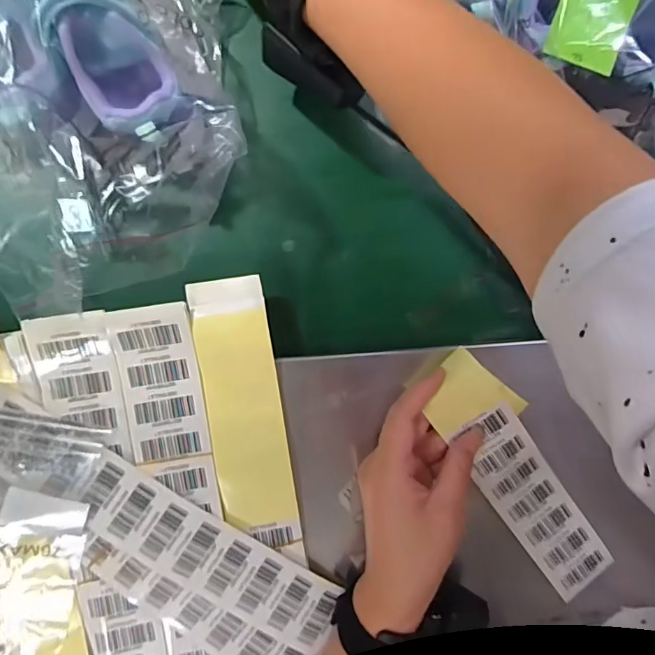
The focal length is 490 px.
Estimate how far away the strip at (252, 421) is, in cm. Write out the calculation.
Edges: (223, 279), (269, 546)
Real size ~ 19.1 cm
Size in the image = sqrt((269 - 223)**2 + (546 - 279)**2) = 271 px
Depth = focal length * real size / size in the image = 490 * 19.1 / 271 = 34.5 cm
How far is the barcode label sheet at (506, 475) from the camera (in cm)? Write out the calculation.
Edges: (441, 361), (598, 575)
Real size ~ 19.6 cm
Size in the image = sqrt((598 - 441)**2 + (575 - 361)**2) = 265 px
Depth = focal length * real size / size in the image = 490 * 19.6 / 265 = 36.2 cm
